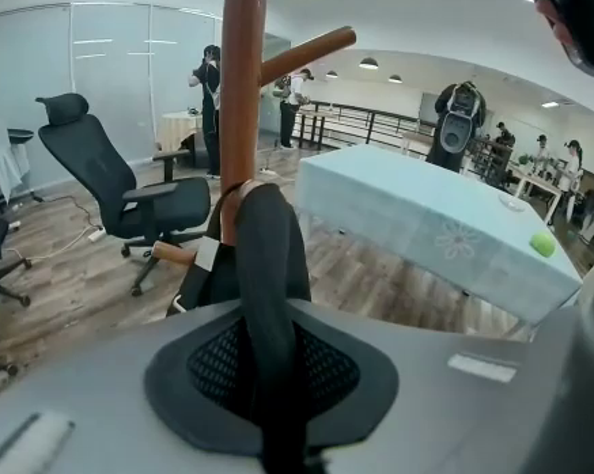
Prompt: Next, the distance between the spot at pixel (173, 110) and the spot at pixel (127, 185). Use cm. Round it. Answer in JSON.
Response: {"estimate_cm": 235}

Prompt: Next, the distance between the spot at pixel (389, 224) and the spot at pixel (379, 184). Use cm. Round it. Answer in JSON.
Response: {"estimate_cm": 16}

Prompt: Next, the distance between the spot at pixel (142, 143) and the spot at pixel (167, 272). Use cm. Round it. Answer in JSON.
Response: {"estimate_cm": 243}

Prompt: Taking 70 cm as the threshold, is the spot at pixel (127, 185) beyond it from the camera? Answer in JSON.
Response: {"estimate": true}

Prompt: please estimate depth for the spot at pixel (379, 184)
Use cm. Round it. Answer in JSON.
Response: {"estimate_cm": 77}

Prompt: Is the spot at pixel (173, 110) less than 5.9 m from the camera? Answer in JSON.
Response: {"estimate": true}

